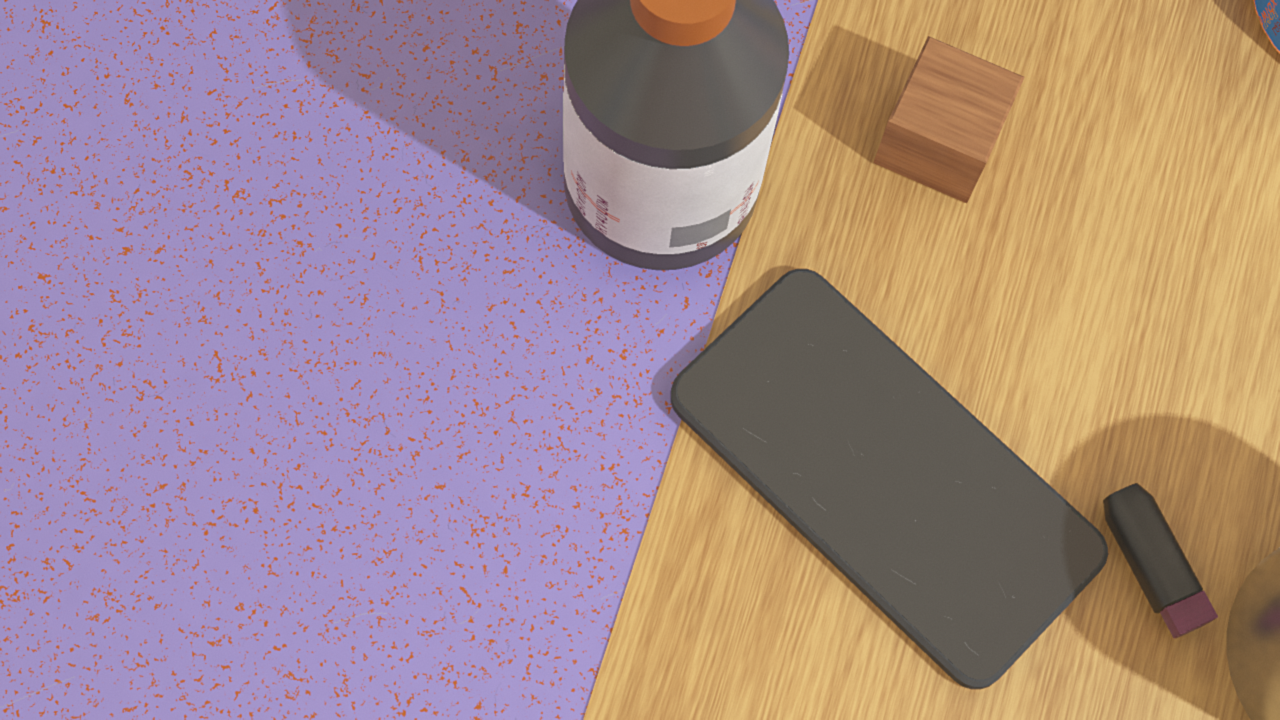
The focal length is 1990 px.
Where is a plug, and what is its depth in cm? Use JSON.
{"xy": [1157, 560], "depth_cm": 63.2}
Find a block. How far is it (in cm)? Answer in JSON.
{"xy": [947, 119], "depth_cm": 65.8}
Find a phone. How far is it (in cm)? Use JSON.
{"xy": [889, 477], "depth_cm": 64.5}
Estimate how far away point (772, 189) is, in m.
0.686
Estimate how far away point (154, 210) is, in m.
0.675
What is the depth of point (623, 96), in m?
0.578
